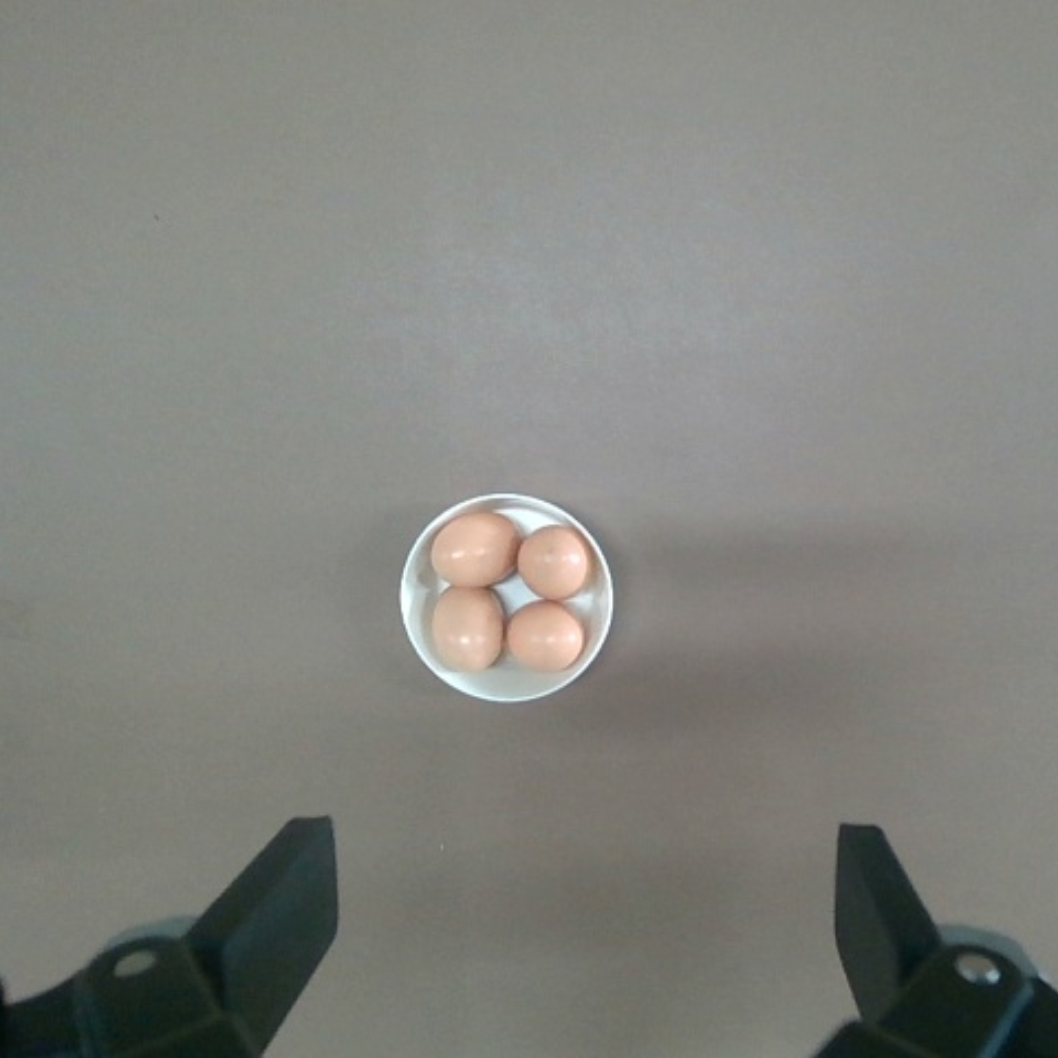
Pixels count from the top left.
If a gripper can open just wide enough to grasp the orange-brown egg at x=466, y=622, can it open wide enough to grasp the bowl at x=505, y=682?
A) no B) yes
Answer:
A)
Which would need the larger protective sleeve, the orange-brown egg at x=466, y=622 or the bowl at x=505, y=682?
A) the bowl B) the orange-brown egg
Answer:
A)
